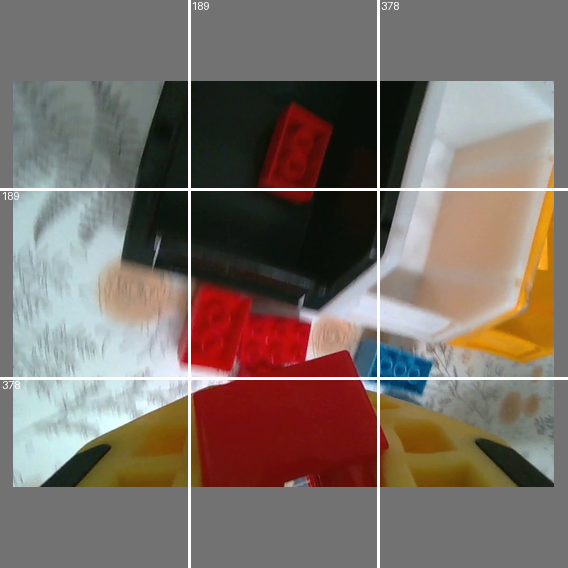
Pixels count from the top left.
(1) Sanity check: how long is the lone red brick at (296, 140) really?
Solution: 5.6 cm
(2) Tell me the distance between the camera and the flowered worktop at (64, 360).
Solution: 18.6 cm
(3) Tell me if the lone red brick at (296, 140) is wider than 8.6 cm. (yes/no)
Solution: no
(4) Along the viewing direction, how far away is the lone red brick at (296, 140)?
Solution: 20.5 cm
